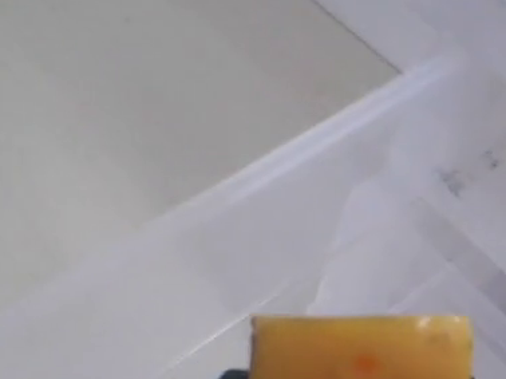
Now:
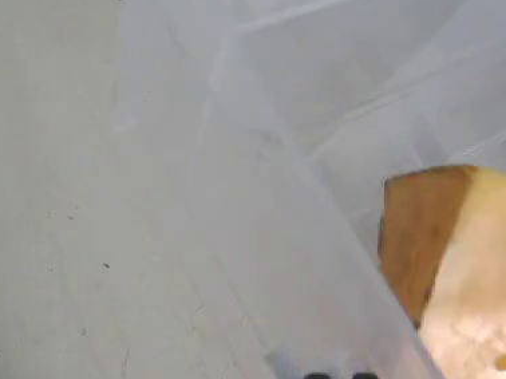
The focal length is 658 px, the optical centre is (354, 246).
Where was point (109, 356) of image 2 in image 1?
out of view
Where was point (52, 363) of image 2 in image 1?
out of view
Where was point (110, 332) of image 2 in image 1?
out of view
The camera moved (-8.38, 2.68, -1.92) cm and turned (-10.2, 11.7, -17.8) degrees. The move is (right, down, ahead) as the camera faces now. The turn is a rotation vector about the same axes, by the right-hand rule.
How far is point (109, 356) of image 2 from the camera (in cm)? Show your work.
In image 1: out of view, so can't triangulate
Depth by eye ~ 26.2 cm
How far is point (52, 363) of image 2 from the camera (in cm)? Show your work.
In image 1: out of view, so can't triangulate
Depth by eye ~ 25.0 cm
